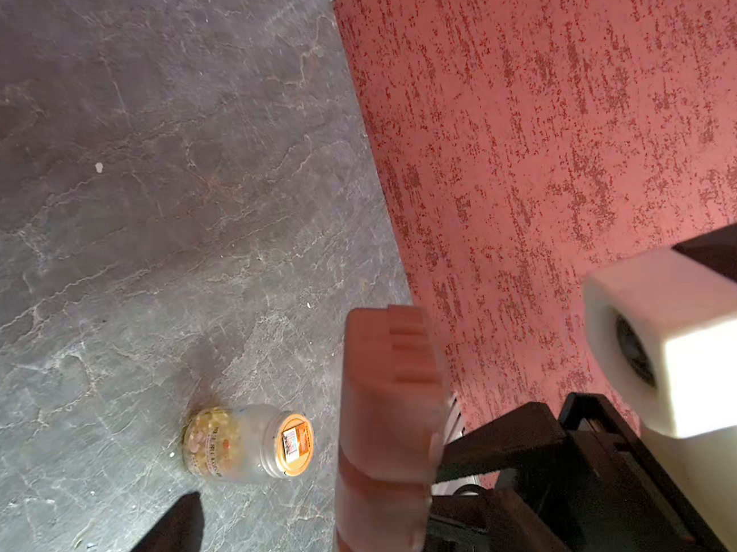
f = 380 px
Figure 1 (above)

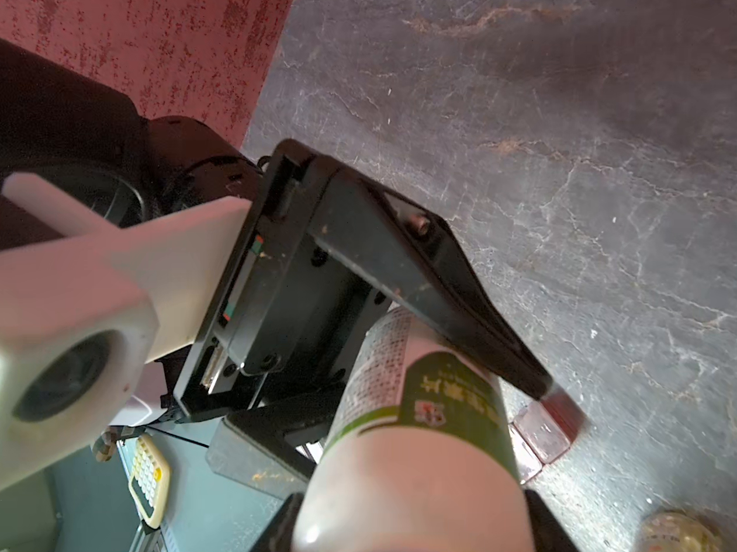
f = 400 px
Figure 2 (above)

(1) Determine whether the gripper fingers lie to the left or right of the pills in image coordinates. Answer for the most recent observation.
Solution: Left.
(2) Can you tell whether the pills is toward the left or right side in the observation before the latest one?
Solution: Left.
